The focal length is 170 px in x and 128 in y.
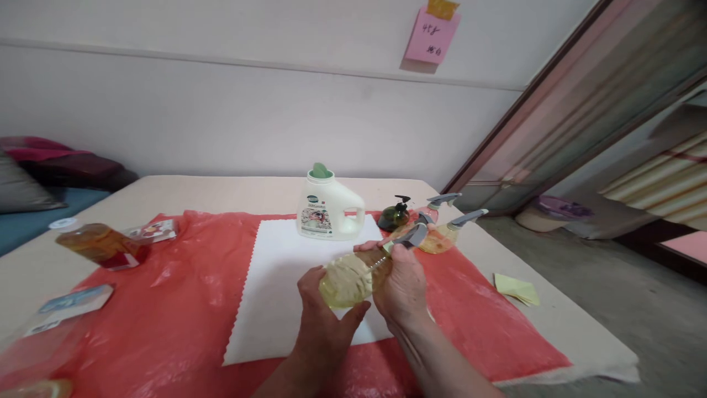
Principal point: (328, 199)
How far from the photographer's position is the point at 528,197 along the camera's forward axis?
1.300 metres

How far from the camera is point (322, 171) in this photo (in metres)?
0.360

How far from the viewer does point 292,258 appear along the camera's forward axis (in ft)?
1.460

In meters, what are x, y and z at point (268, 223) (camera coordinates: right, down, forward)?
(-0.187, 0.099, 0.544)

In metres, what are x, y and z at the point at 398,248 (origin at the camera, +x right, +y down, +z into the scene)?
(0.088, 0.080, 0.218)

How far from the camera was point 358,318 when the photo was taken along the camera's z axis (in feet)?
0.740

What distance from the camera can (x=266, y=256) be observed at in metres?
0.445

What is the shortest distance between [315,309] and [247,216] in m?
0.435

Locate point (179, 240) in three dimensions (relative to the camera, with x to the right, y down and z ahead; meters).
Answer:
(-0.388, 0.141, 0.457)

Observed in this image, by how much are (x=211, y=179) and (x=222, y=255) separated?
15.48 inches

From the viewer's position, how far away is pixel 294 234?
51.5 cm

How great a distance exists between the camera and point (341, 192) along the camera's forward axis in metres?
0.388

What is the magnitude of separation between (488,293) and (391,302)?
1.238 feet

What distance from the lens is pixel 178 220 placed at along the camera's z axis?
1.682ft

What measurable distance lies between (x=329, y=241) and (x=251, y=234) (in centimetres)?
22.4

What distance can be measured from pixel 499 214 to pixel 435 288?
60.80 inches

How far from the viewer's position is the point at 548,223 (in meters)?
1.236

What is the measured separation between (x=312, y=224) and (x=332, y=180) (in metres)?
0.169

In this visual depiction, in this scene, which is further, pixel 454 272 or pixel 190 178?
pixel 190 178
